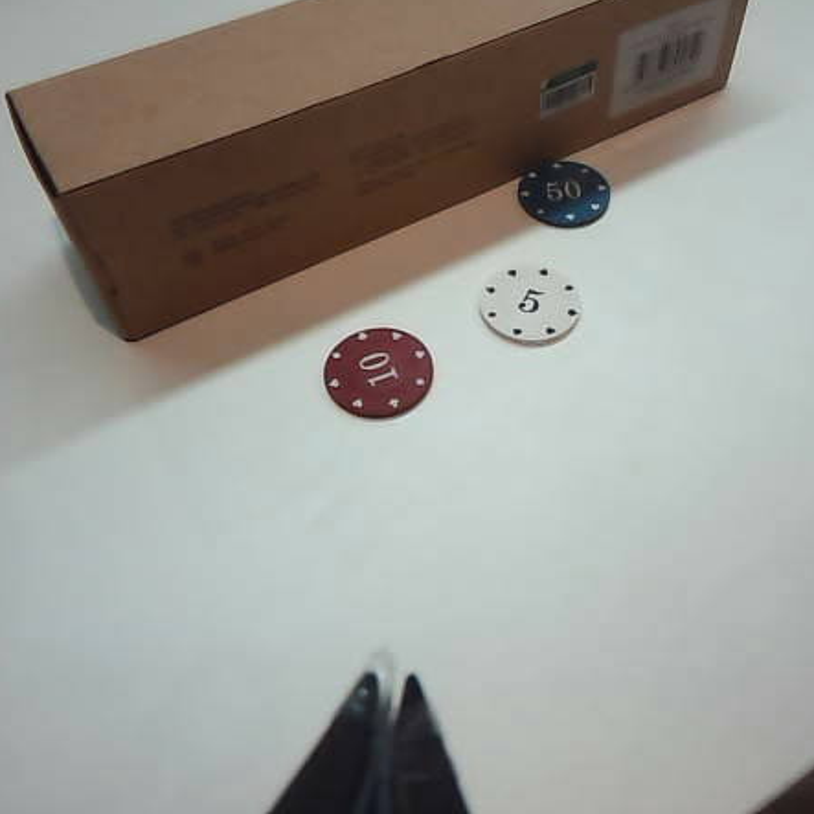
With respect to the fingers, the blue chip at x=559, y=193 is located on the right.
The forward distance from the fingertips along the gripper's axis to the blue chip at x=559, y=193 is 275 mm.
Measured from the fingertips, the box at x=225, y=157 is 217 mm away.
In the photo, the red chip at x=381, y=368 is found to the left of the gripper.
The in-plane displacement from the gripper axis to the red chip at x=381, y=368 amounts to 23 mm to the left and 59 mm down.
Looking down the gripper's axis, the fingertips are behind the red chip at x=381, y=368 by 191 mm.
